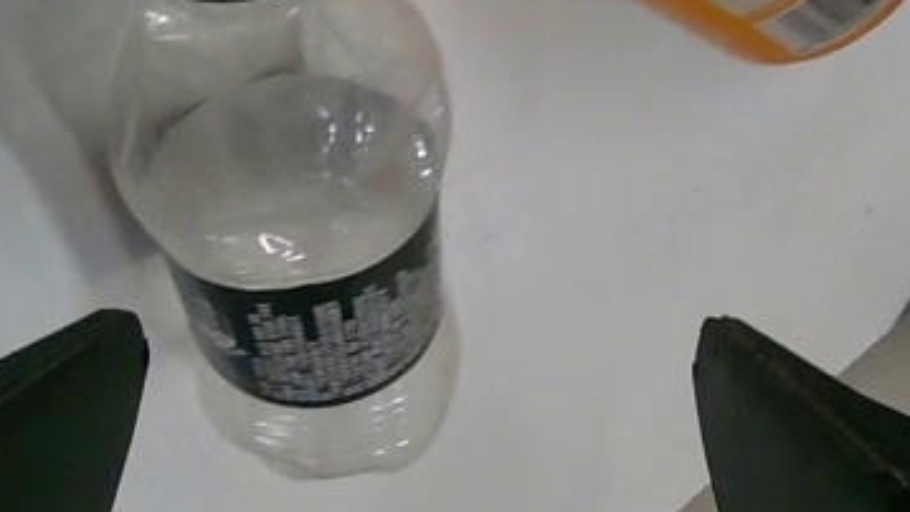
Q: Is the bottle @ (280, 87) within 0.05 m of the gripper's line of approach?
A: Yep
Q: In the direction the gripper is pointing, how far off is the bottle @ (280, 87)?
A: About 35 mm
